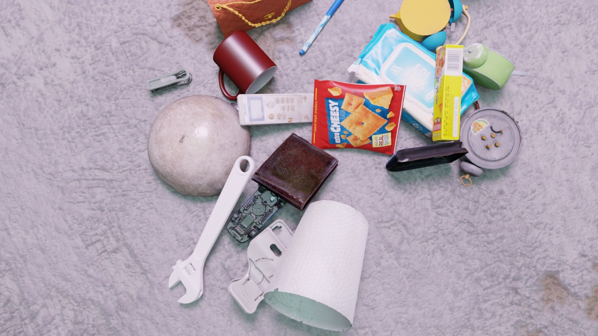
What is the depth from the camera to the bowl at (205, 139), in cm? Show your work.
Edge pixels: (147, 145), (250, 145)
Real size parallel to the image plane ≈ 17.0 cm
Size in pixels = 250 - 147 = 103 px
Focal length ≈ 430 px
Distance from the camera = focal length * real size / size in pixels = 430 * 17.0 / 103 = 71.0 cm
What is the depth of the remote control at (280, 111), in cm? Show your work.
Edge pixels: (237, 109), (312, 108)
Real size parallel to the image plane ≈ 12.7 cm
Size in pixels = sqrt((312 - 237)^2 + (109 - 108)^2) = 75 px
Distance from the camera = focal length * real size / size in pixels = 430 * 12.7 / 75 = 72.8 cm
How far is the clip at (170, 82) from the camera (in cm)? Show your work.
Edge pixels: (148, 86), (191, 75)
Real size parallel to the image plane ≈ 7.7 cm
Size in pixels = sqrt((191 - 148)^2 + (86 - 75)^2) = 44 px
Distance from the camera = focal length * real size / size in pixels = 430 * 7.7 / 44 = 75.2 cm
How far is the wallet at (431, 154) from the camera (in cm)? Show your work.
Edge pixels: (385, 165), (467, 151)
Real size parallel to the image plane ≈ 13.7 cm
Size in pixels = sqrt((467 - 385)^2 + (165 - 151)^2) = 83 px
Distance from the camera = focal length * real size / size in pixels = 430 * 13.7 / 83 = 71.0 cm
